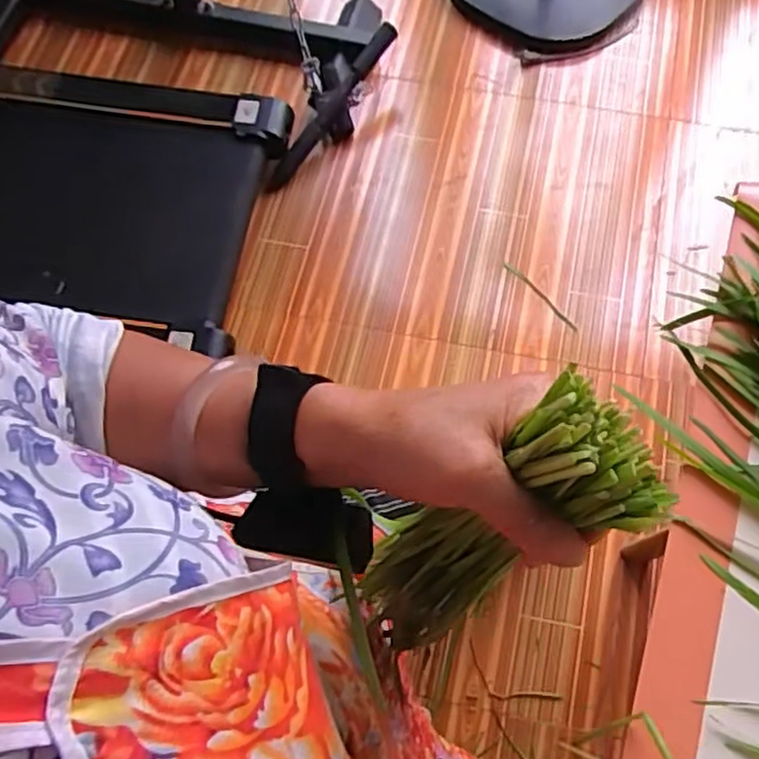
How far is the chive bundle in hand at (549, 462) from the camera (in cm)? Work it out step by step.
Endpoints: (393, 648), (635, 425)
Physical span ≈ 15.9 cm
Span in pixels = √((635 - 393)² + (648 - 425)²) = 329 px
Focal length ≈ 680 px
Distance = focal length · physical span / span in pixels = 680 · 15.9 / 329 = 32.9 cm
